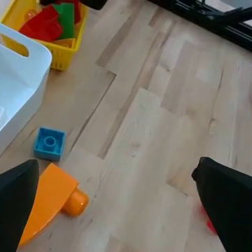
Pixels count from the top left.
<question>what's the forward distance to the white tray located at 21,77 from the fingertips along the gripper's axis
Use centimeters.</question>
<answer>22.1 cm</answer>
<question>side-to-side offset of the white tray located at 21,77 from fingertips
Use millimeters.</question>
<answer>114 mm left</answer>
